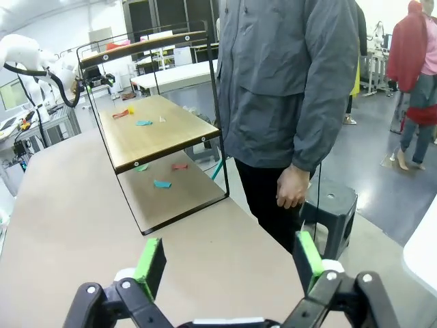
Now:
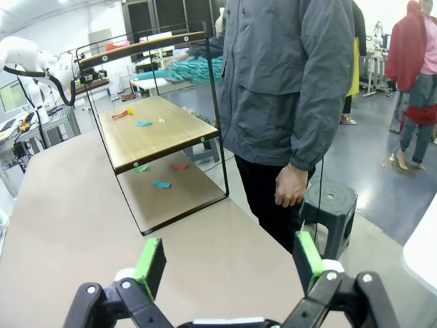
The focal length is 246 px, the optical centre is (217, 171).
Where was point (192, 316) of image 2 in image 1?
[192, 316]
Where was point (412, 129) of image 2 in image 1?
[413, 129]
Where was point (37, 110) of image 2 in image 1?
[38, 108]
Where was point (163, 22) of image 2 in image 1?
[164, 21]
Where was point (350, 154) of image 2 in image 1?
[350, 154]
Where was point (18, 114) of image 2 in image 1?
[19, 113]
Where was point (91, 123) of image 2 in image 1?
[91, 121]
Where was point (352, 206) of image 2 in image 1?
[352, 206]
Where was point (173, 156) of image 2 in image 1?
[173, 156]
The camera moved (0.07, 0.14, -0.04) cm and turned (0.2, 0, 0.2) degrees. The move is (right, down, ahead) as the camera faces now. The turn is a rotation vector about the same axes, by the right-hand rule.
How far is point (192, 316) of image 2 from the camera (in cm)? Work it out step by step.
Match in image 1: (192, 316)
Lens distortion: too large to triangulate
Estimated depth ≈ 32.0 cm
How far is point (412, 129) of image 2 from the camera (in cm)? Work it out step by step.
Match in image 1: (413, 129)
Lens distortion: too large to triangulate
Estimated depth ≈ 153.0 cm
